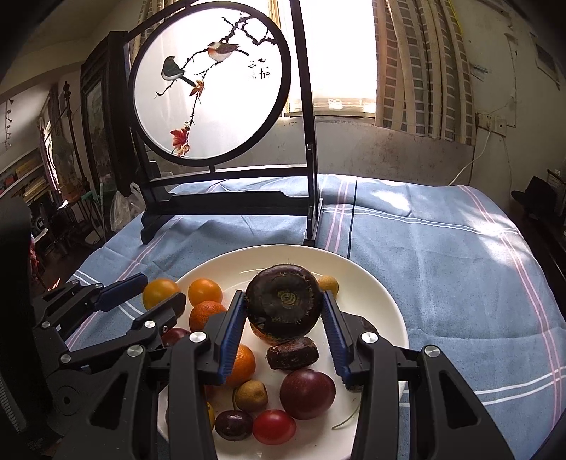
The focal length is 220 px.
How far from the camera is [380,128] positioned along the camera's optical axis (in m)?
0.787

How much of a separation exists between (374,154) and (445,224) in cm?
66.0

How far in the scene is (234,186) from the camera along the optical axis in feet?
1.731

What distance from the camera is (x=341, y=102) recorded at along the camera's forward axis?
0.789m

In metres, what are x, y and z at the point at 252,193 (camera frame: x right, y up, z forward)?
(-0.053, 0.079, 0.355)

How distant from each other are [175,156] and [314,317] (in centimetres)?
35.7

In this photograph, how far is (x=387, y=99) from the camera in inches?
24.09

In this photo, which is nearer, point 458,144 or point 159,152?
point 159,152

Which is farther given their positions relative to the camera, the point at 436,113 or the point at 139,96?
the point at 436,113

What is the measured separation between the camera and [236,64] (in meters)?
0.236

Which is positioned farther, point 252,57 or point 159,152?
point 159,152

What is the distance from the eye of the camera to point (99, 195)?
124.4 cm

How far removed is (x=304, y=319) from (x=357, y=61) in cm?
103.2

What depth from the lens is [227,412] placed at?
12.2cm

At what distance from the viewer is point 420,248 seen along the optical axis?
0.940 ft

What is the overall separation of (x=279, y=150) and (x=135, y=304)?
928 mm

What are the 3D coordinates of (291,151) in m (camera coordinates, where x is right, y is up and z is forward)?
(0.033, 0.424, 0.980)
